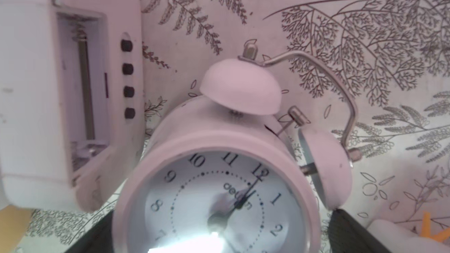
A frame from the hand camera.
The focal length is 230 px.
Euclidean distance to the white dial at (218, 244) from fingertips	0.7 centimeters
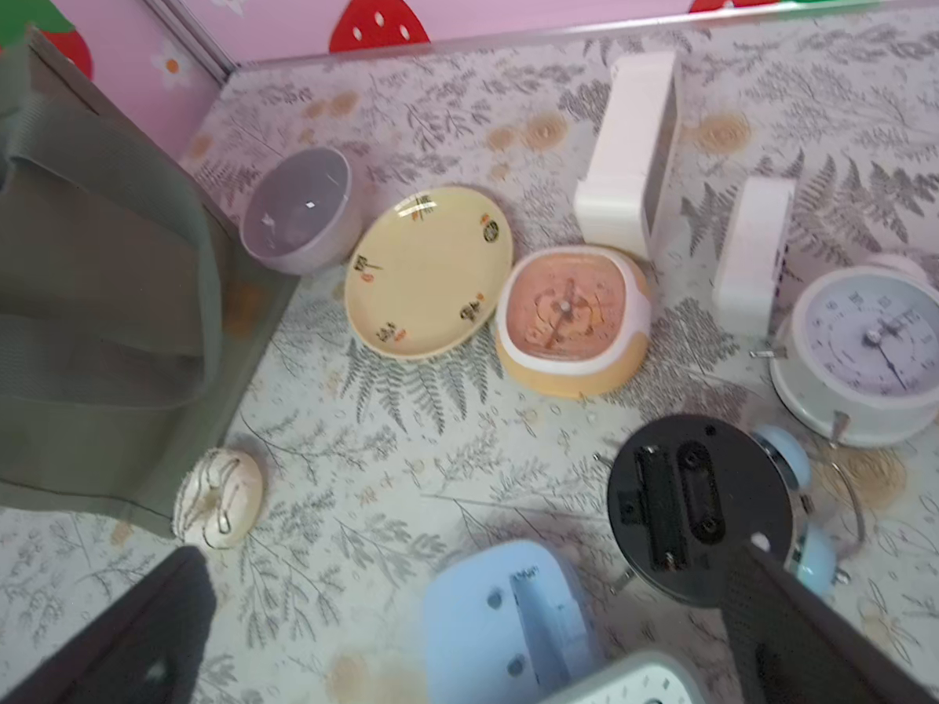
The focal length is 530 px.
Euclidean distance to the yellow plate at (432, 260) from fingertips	36.9 centimeters
